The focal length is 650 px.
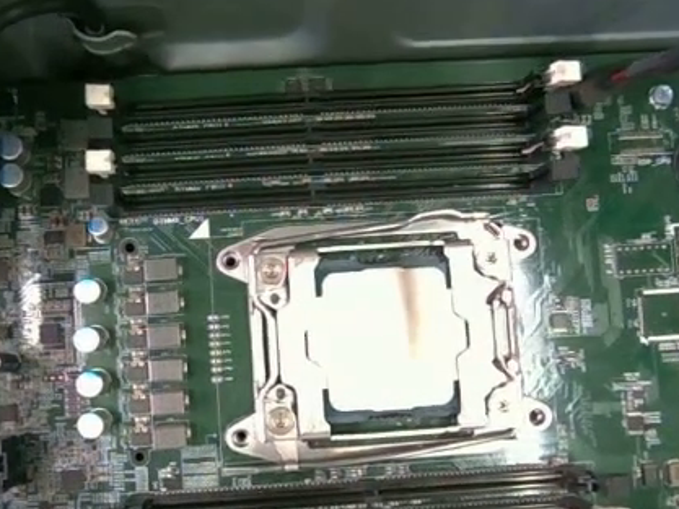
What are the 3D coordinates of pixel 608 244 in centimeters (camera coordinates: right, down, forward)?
(8.7, -0.3, 21.9)

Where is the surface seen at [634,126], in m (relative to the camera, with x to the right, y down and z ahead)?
(0.098, -0.042, 0.226)

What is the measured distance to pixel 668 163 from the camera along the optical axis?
22.5 cm

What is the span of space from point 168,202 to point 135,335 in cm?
4.4

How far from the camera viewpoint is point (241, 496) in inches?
7.58

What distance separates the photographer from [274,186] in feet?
0.68

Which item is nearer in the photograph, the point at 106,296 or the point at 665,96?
the point at 106,296

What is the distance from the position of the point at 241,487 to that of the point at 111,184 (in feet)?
0.33

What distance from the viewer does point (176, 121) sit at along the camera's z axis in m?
0.21

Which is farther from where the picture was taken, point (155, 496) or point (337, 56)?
point (337, 56)

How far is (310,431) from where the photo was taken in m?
0.19

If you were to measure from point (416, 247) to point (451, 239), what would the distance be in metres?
0.01

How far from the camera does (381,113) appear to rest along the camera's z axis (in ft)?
0.70

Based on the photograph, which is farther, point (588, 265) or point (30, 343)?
point (588, 265)

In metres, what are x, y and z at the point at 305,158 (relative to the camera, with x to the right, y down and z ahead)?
(-0.011, -0.030, 0.207)

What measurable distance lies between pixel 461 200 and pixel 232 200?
7.4 cm

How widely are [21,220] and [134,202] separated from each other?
37 mm

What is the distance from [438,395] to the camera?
0.651ft

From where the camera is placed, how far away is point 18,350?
0.634 ft

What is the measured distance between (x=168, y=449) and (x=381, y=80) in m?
0.14

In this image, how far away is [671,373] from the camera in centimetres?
21.6
